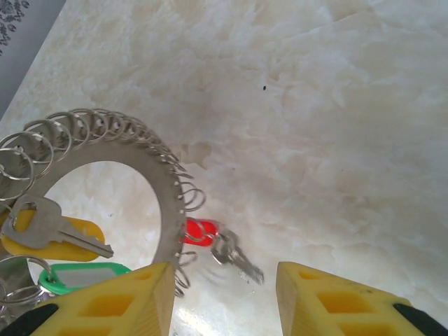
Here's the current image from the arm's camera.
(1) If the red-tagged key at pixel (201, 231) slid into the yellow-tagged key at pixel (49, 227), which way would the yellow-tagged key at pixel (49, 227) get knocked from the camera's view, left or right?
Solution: Left.
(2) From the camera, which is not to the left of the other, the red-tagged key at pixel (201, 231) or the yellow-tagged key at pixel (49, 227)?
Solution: The red-tagged key.
